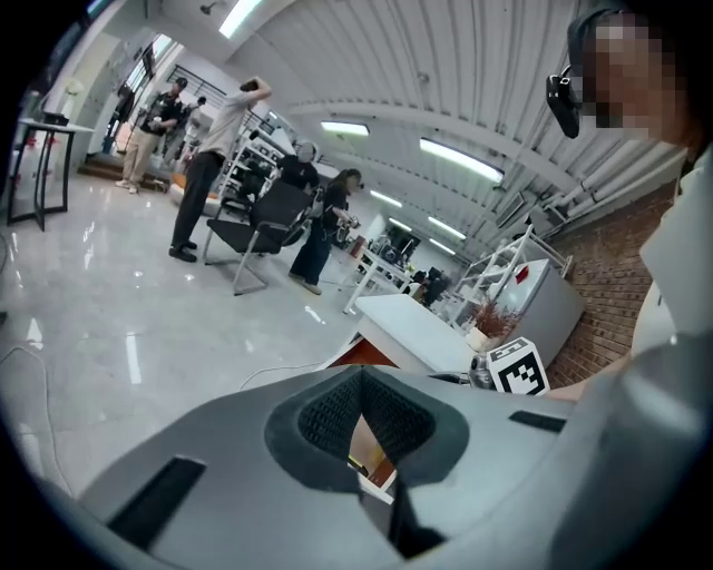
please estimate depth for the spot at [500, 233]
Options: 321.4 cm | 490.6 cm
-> 321.4 cm
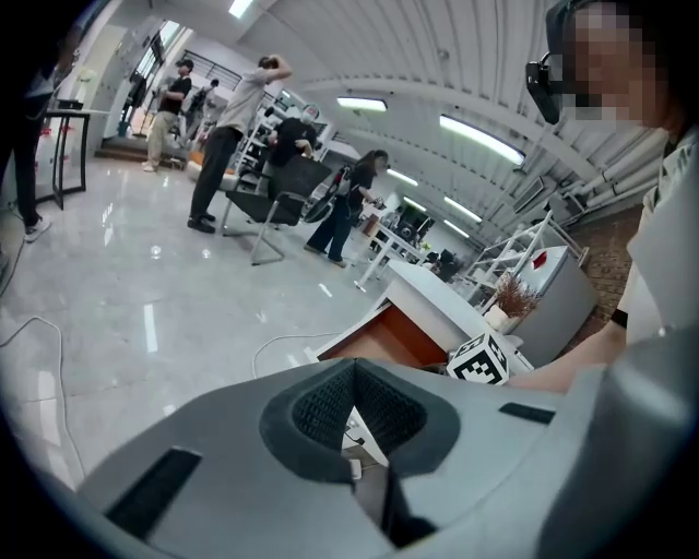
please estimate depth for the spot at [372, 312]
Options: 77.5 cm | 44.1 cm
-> 44.1 cm
